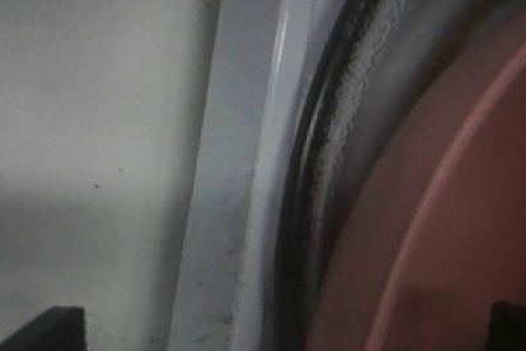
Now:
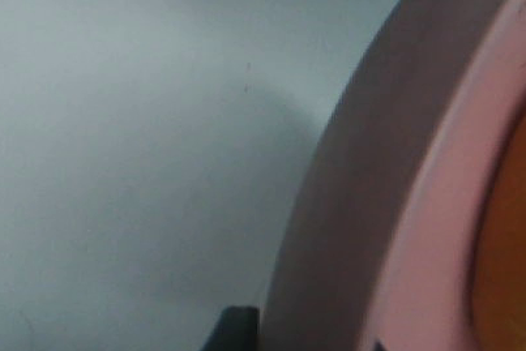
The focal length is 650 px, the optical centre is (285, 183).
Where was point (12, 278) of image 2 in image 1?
out of view
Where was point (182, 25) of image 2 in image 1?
out of view
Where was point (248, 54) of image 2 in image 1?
out of view
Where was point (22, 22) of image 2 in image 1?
out of view
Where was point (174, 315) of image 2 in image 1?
out of view
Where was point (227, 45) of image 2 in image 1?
out of view
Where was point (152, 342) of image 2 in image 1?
out of view
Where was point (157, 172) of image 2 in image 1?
out of view
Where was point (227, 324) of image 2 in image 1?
on the gripper
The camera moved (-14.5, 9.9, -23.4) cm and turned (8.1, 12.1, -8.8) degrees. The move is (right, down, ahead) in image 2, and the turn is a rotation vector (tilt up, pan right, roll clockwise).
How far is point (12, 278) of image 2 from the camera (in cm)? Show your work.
Match in image 1: out of view, so can't triangulate
Depth by eye ≈ 22.3 cm
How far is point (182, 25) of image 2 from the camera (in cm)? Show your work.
Match in image 1: out of view, so can't triangulate
Depth by eye ≈ 26.2 cm
